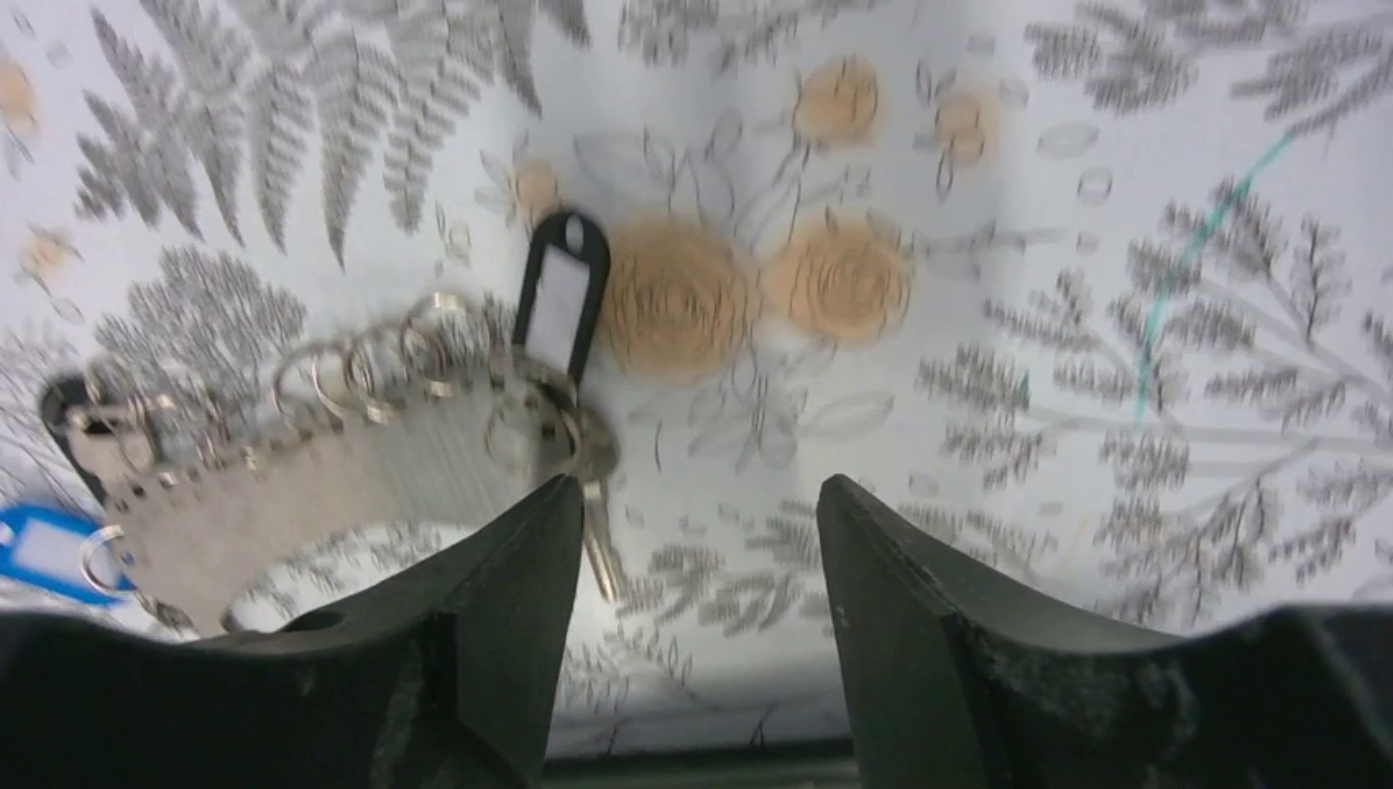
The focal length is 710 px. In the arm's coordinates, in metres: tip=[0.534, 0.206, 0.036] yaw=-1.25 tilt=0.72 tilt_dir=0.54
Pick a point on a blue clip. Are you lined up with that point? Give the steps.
Blue clip: pixel (50, 541)
Going straight down, the gripper lands at: (722, 456)
Offset right in the image ≈ -0.209 m
Offset up in the image ≈ -0.035 m
Image right, in the arm's axes = (cos(yaw), sin(yaw)) = (cos(-1.25), sin(-1.25)) = (0.315, -0.949)
Image up, in the arm's axes = (-sin(yaw), cos(yaw)) = (0.949, 0.315)
Move = offset right × image right + offset up × image up = -0.209 × (0.315, -0.949) + (-0.035) × (0.949, 0.315) = (-0.099, 0.187) m
Target = tip + move = (0.534, 0.206) + (-0.099, 0.187) = (0.435, 0.393) m
Length of the move = √((-0.099)² + 0.187²) = 0.212 m
Lined up (within 0.02 m)? 0.212 ≥ 0.02, so no
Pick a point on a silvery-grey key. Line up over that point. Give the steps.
Silvery-grey key: pixel (597, 464)
Going straight down, the gripper lands at: (722, 456)
Offset right in the image ≈ -0.032 m
Offset up in the image ≈ -0.003 m
Image right, in the arm's axes = (cos(yaw), sin(yaw)) = (cos(-1.25), sin(-1.25)) = (0.315, -0.949)
Image up, in the arm's axes = (-sin(yaw), cos(yaw)) = (0.949, 0.315)
Move = offset right × image right + offset up × image up = -0.032 × (0.315, -0.949) + (-0.003) × (0.949, 0.315) = (-0.013, 0.029) m
Target = tip + move = (0.534, 0.206) + (-0.013, 0.029) = (0.521, 0.235) m
Length of the move = √((-0.013)² + 0.029²) = 0.032 m
Already lined up (within 0.02 m)? 0.032 ≥ 0.02, so no
